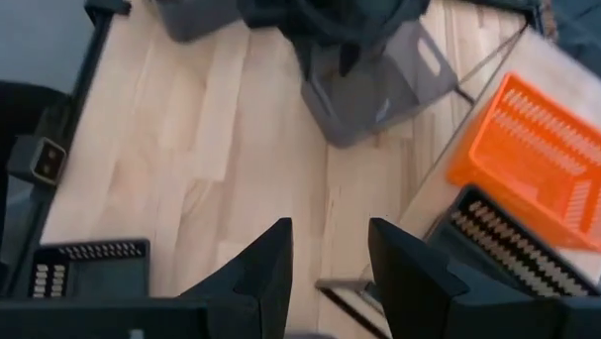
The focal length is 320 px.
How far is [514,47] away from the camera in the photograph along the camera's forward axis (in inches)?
16.12

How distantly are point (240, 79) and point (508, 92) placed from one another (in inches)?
13.62

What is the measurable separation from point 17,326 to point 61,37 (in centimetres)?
56.1

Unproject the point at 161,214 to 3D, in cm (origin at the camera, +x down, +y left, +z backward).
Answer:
(5.7, 17.4, -40.4)

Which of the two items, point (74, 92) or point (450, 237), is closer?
point (450, 237)

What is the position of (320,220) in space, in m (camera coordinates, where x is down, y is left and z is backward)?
(0.069, -0.027, -0.436)

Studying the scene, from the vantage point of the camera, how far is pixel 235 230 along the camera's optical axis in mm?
413

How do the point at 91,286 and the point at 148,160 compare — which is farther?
the point at 148,160

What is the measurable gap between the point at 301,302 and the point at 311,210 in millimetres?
118

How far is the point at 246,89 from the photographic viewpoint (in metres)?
0.480

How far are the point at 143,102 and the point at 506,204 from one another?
450 mm

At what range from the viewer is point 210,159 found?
0.438 meters

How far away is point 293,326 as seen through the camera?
388 millimetres

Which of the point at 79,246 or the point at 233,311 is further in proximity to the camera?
the point at 79,246

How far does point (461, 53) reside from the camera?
579 mm

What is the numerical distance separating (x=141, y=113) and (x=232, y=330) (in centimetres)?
46.3

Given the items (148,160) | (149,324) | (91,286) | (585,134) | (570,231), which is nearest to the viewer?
(149,324)

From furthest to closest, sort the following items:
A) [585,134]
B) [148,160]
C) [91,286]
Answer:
1. [148,160]
2. [91,286]
3. [585,134]

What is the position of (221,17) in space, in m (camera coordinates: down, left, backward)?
(-0.228, 0.118, -0.486)

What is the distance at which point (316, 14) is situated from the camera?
0.269 meters

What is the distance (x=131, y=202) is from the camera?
1.320ft

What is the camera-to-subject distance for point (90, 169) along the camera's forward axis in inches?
16.02

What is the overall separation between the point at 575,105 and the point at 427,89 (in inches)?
7.91
